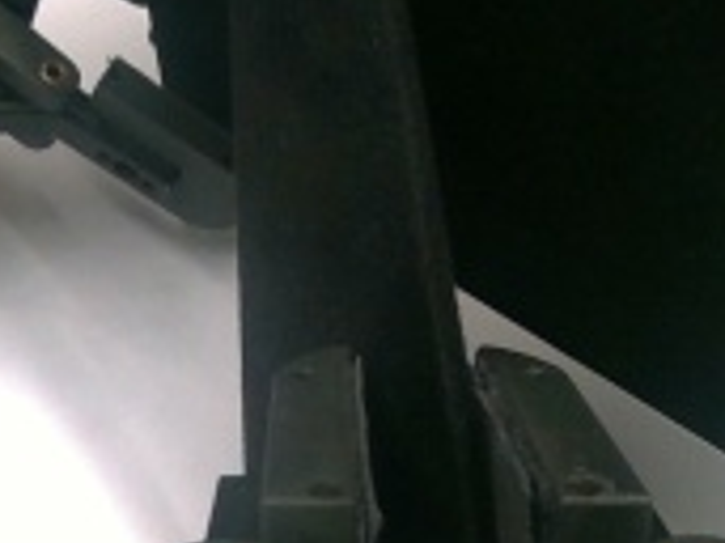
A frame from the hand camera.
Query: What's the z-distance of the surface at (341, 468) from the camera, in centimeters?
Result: 7.7 cm
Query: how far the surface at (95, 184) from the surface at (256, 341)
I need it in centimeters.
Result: 12.0 cm
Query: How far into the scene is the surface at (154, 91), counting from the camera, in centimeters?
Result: 18.9 cm
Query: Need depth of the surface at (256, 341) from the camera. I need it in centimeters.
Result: 14.4 cm
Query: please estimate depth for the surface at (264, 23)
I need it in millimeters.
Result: 124 mm
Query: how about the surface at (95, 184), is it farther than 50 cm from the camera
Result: nope
